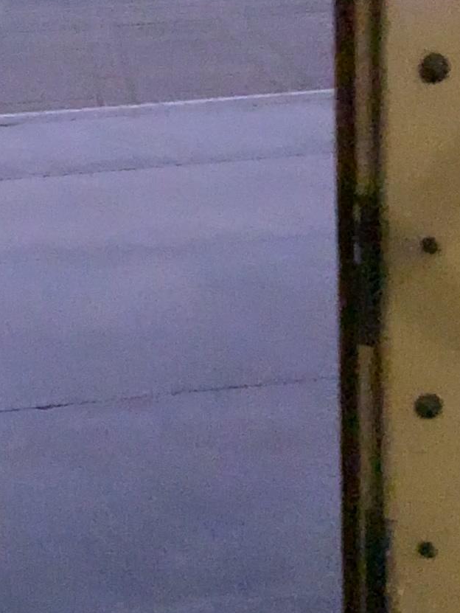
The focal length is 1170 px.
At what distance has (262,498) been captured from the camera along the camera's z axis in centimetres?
288

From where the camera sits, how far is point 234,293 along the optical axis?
418 cm

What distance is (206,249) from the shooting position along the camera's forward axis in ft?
15.2

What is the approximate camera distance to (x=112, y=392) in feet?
11.5

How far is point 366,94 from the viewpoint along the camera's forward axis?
1655mm

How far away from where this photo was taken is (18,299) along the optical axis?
4276 millimetres

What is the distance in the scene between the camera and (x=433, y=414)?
1.83 m

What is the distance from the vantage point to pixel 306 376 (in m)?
3.52

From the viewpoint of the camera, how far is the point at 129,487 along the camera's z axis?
2.97 meters
